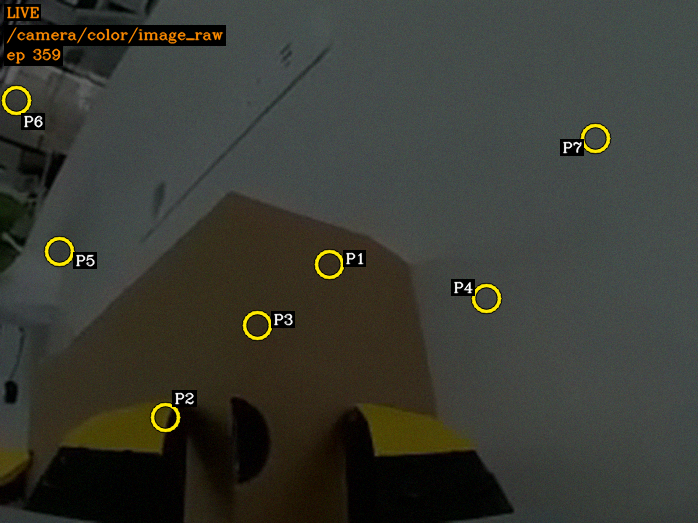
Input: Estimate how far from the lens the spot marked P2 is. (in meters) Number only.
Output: 0.099
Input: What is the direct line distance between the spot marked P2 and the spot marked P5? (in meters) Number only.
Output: 0.832
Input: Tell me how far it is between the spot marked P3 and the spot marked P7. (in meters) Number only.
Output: 0.132
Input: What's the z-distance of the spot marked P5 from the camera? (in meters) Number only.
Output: 0.761
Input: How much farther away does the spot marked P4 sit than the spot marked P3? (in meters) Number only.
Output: 0.052
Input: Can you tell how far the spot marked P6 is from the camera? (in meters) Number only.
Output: 3.564
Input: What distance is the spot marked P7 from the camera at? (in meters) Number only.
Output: 0.150
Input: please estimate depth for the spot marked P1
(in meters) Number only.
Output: 0.154
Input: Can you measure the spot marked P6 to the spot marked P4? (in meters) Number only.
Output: 4.992
